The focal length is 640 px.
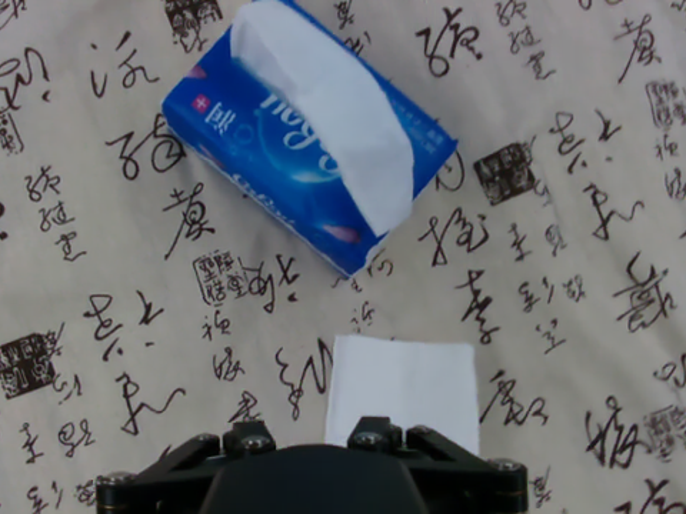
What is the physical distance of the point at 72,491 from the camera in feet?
1.157

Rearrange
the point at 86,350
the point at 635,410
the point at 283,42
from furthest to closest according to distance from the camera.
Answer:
1. the point at 635,410
2. the point at 86,350
3. the point at 283,42

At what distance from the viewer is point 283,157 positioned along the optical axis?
1.096ft

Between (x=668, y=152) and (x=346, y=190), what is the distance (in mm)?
217

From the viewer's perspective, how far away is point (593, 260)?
396 millimetres

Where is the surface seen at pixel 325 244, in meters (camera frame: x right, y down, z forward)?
(-0.010, -0.007, 0.348)

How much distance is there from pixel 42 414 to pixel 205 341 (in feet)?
0.323

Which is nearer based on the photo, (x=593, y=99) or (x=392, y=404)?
(x=392, y=404)

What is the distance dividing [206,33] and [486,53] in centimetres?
17.2

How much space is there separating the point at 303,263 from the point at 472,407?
129mm

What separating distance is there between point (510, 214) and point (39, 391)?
0.958 feet

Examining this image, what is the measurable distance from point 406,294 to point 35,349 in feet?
0.706

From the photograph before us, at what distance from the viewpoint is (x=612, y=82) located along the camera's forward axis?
0.412 meters

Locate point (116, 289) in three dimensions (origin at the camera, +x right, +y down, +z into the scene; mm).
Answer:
(-130, 18, 366)

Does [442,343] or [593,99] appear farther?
[593,99]

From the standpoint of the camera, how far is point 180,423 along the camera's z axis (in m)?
0.360

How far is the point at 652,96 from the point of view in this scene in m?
0.414

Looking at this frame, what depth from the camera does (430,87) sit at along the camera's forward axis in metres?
0.400

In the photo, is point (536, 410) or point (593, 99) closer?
point (536, 410)

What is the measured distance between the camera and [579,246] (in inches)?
15.60

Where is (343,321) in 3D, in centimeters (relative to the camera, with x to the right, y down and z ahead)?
(0.0, 3.8, 37.8)

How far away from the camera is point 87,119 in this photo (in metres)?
0.375

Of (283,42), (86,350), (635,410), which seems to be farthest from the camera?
(635,410)
